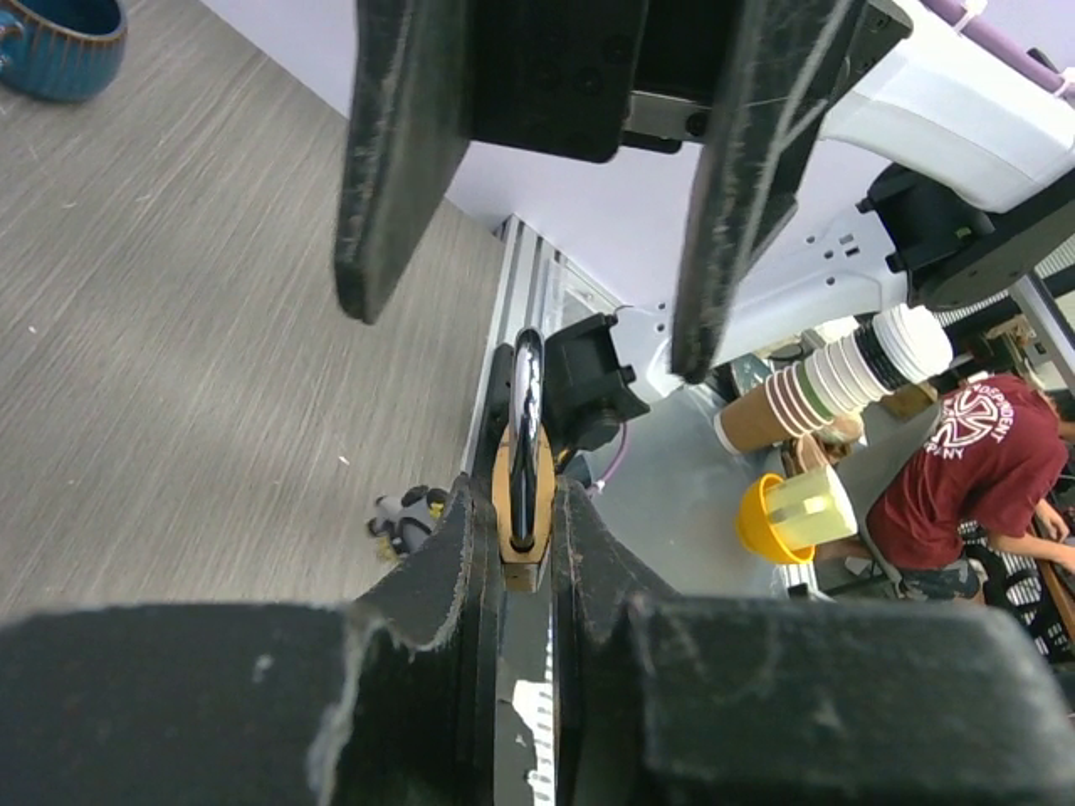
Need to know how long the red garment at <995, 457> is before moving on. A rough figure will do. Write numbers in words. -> Seventy-two centimetres.
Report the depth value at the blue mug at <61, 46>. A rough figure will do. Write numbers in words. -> Thirty-nine centimetres.
